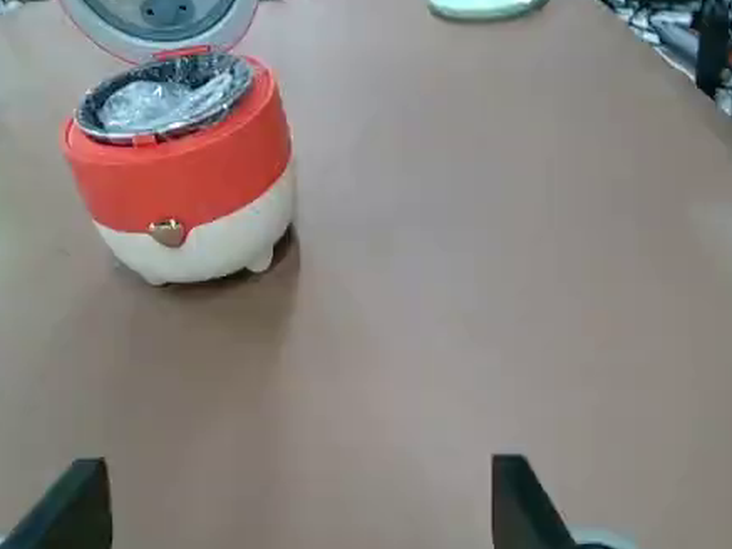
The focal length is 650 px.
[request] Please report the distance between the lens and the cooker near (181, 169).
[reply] I'd say 17.8 in.
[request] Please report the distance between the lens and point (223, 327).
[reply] I'd say 20.4 in.
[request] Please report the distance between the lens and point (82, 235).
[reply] I'd say 25.4 in.
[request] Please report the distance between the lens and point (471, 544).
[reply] I'd say 14.3 in.
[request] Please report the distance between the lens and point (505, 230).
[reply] I'd say 22.4 in.
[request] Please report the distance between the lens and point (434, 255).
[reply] I'd say 21.8 in.
